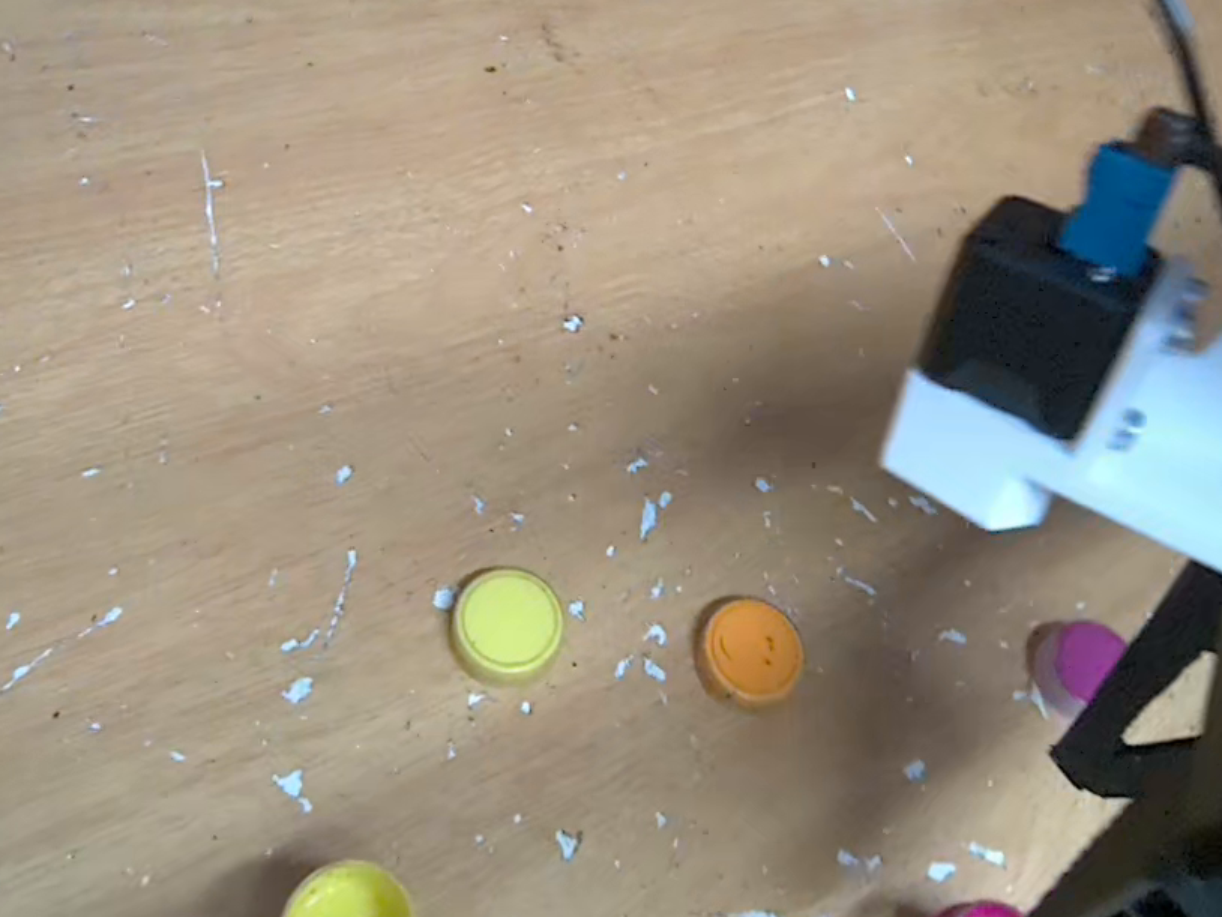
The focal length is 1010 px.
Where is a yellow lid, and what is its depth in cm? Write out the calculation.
Location: (509, 614)
Endpoints: (508, 568), (508, 685)
Apparent span = 685 - 568 = 117 px
True span: about 3.3 cm
Depth = focal length * true span / apparent span = 1010 * 3.3 / 117 = 28.5 cm
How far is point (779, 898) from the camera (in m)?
0.286
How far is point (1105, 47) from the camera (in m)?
0.554
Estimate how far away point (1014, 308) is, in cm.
16.0
